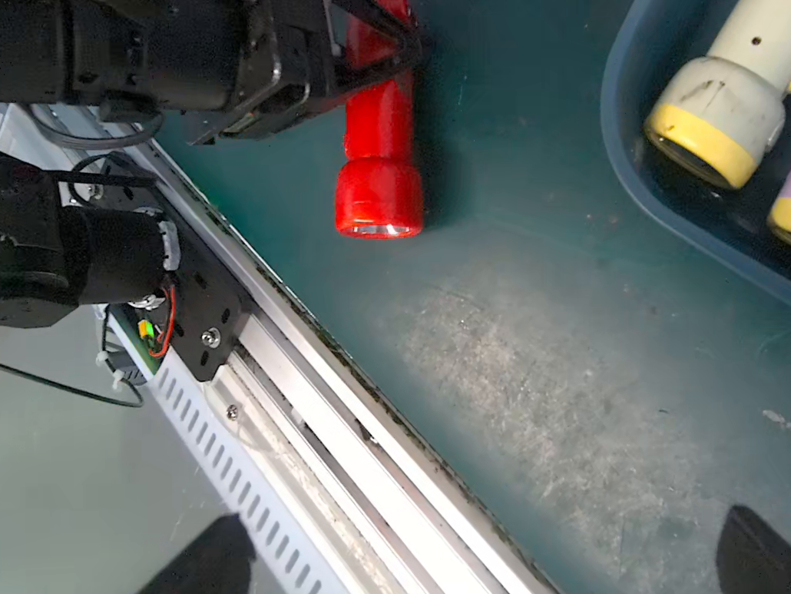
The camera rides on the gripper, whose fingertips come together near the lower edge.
the red flashlight located at <378, 155> horizontal offset from tool tip:
Left 4.9 cm.
side offset from the jaws to the pale green flashlight located at <790, 4>:
Right 11.9 cm.
the red flashlight located at <378, 155> vertical offset from gripper line, end-effector frame:
Up 1.1 cm.
the red flashlight located at <378, 155> offset from the jaw tips along pointing direction:
20.5 cm.
